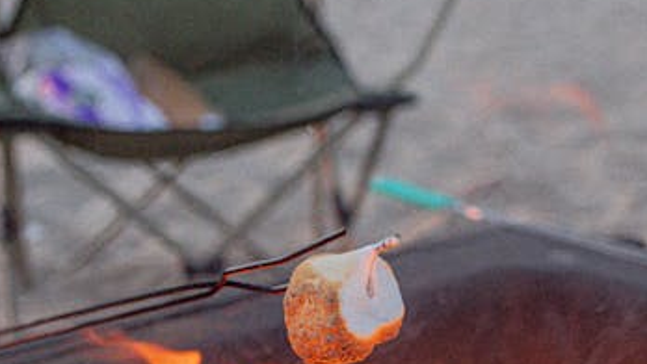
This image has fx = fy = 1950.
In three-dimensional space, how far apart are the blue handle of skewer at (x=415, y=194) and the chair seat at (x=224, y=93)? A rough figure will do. Around 0.6 metres.
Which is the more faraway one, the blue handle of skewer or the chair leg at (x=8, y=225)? The farther one is the chair leg.
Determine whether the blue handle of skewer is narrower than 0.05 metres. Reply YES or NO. YES
